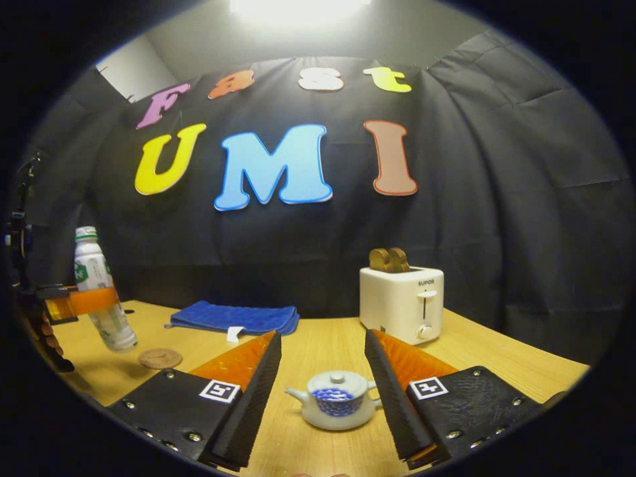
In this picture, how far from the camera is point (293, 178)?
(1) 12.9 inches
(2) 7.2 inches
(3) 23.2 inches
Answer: 3
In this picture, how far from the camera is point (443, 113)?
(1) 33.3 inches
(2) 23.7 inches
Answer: 2
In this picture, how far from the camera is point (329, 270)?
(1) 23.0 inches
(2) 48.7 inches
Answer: 1
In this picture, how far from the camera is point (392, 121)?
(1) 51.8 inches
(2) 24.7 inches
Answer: 2
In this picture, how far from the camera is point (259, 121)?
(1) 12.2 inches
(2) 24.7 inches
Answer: 2
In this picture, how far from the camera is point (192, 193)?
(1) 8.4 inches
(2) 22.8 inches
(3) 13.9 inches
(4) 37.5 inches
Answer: 2
